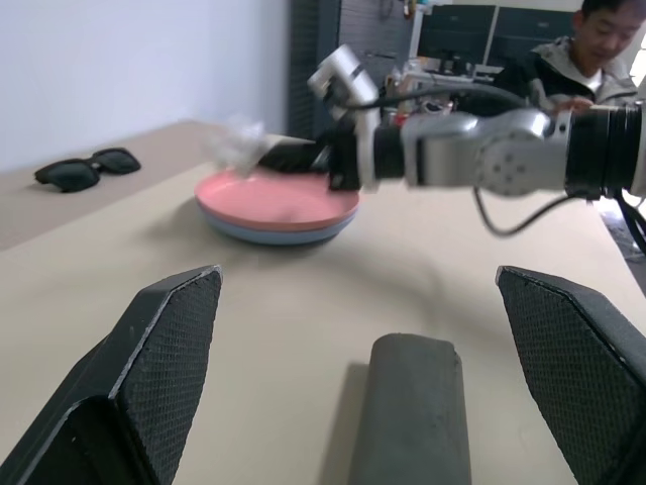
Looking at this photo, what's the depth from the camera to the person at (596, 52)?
104.6 cm
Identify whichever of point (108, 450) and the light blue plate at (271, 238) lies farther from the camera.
The light blue plate at (271, 238)
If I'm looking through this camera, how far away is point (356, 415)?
25.0 cm
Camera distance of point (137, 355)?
6.2 cm
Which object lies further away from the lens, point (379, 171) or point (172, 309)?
Point (379, 171)
